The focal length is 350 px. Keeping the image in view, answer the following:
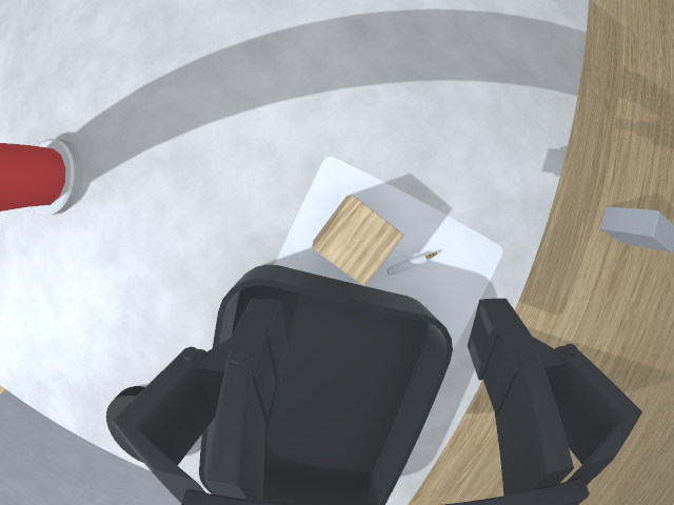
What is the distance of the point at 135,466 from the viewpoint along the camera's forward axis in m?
0.630

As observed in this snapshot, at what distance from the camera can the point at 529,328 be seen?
1.233 metres

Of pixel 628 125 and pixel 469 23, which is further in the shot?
pixel 628 125

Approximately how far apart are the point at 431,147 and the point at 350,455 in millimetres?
375

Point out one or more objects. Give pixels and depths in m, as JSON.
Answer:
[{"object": "cube", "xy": [356, 240], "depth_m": 0.295}, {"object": "plug", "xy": [409, 263], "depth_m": 0.350}, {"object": "bin", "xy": [340, 385], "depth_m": 0.372}]

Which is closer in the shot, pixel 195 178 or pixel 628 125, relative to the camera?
pixel 195 178

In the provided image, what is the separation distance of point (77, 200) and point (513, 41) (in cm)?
54.8

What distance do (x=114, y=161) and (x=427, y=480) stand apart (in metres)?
1.649

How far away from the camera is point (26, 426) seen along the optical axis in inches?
21.19

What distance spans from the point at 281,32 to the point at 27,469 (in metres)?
0.942

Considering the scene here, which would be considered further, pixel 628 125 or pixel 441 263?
pixel 628 125

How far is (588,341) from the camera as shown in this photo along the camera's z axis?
1271mm

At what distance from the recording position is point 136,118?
318mm

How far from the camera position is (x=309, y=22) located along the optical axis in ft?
1.033

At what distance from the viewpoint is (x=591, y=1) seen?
1.037 metres

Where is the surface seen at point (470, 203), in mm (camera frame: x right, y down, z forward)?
(143, -53, 354)

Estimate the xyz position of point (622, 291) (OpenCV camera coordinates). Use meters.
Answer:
(1.344, 0.186, 1.251)

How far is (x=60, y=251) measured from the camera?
1.089ft
